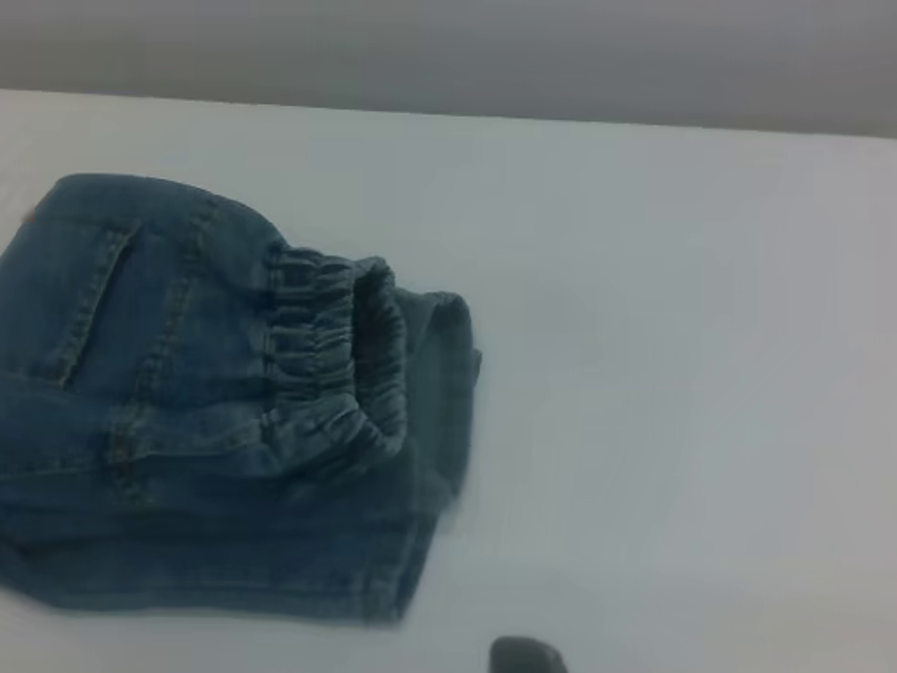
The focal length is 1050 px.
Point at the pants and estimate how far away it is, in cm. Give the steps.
Location: (178, 399)
Opposite edges: (123, 609), (274, 227)
Span in the image = √((274 - 123)² + (609 - 227)²) = 411 px
Physical span ≈ 18.5 cm
Distance from the camera = focal length × physical span / span in the image = 1050 × 18.5 / 411 = 47.3 cm
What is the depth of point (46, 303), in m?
0.47
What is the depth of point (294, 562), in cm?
46.0
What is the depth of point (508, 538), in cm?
50.7
